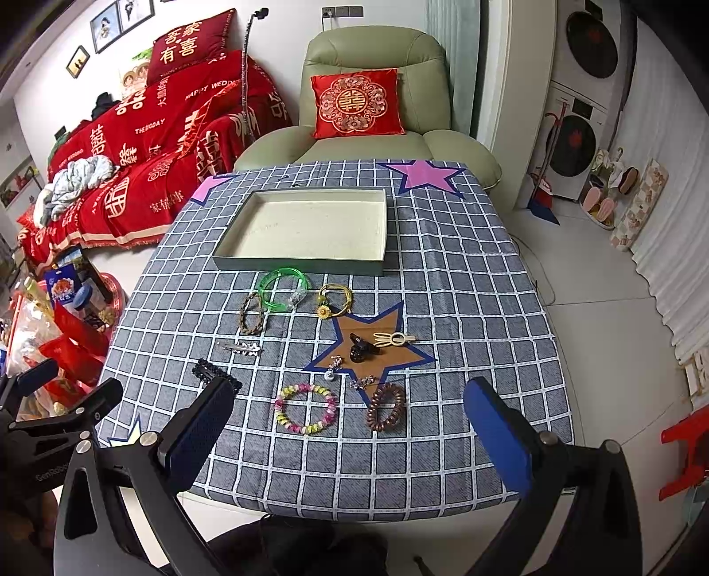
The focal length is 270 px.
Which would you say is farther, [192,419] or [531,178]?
[531,178]

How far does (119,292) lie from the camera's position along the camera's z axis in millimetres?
724

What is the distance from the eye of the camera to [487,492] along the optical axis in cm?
22.7

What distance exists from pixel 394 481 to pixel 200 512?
0.83 metres

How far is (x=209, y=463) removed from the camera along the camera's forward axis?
0.27 metres

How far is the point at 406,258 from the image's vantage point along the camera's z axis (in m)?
0.44

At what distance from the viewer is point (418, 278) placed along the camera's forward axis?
1.366 ft

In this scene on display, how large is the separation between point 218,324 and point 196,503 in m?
0.76

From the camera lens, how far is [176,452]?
0.06 metres

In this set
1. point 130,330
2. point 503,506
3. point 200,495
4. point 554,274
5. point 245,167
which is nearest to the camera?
point 200,495

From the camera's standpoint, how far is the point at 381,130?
3.354 ft

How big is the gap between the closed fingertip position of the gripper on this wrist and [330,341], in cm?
23.4

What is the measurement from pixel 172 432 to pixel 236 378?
0.28 metres

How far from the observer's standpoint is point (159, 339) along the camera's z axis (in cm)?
37.3

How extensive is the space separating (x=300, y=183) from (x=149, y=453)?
2.124ft

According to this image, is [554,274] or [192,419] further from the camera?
[554,274]

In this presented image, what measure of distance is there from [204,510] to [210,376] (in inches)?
28.33

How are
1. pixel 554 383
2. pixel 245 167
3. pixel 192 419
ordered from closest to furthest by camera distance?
pixel 192 419 < pixel 554 383 < pixel 245 167

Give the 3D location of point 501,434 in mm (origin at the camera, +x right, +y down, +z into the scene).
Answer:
(53, 45, 74)

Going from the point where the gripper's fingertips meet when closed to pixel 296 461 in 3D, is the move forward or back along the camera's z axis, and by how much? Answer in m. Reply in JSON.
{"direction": "forward", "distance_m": 0.142}

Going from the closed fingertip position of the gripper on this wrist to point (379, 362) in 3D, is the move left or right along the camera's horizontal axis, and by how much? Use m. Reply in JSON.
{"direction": "right", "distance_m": 0.040}

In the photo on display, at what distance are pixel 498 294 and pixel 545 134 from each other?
1.54 meters

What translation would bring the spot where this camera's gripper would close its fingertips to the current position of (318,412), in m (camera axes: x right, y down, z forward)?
(-0.035, 0.094, 0.176)

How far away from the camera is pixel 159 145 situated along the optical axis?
4.232ft

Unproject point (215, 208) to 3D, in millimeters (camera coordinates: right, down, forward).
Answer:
(-320, -229, 579)

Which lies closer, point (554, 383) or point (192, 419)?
point (192, 419)

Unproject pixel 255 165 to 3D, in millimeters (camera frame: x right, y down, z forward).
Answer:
(-339, -508, 874)
